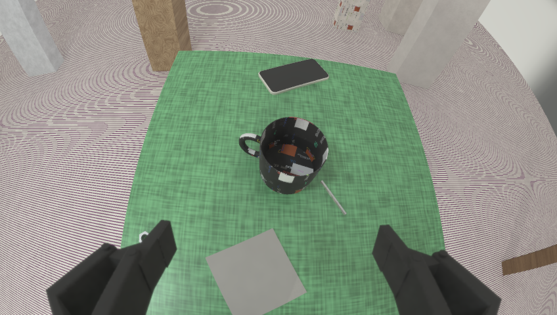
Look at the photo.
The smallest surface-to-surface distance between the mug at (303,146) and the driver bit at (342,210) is 15 millimetres.
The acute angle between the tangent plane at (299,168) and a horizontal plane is 0°.
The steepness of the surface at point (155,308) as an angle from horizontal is 0°.
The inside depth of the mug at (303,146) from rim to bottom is 72 millimetres.
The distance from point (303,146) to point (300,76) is 181 millimetres.
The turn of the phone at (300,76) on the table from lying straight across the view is 29°.
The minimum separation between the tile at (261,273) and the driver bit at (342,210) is 107 millimetres.
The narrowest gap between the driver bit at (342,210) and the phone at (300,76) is 197 millimetres.
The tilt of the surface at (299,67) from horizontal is 0°.
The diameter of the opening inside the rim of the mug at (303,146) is 93 millimetres.
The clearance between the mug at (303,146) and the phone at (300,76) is 117 millimetres.
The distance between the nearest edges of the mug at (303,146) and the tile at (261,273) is 57 millimetres.
